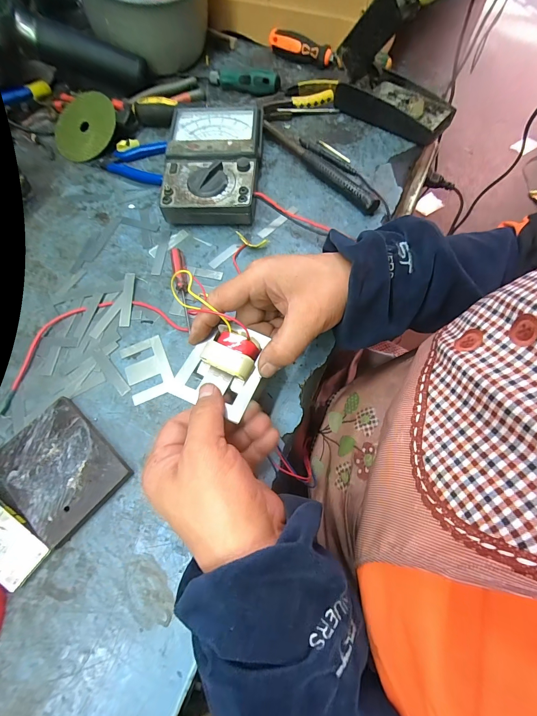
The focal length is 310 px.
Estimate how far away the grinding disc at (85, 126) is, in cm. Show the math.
Edge pixels: (85, 92), (85, 162)
True size across the view ≈ 10.3 cm
Size in the image = 162 − 92 = 70 px
Depth = focal length × true size / size in the image = 310 × 10.3 / 70 = 45.6 cm
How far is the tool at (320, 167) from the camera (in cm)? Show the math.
Edge pixels: (262, 126), (376, 211)
True size across the view ≈ 19.0 cm
Size in the image = √((376 − 262)² + (211 − 126)²) = 142 px
Depth = focal length × true size / size in the image = 310 × 19.0 / 142 = 41.5 cm
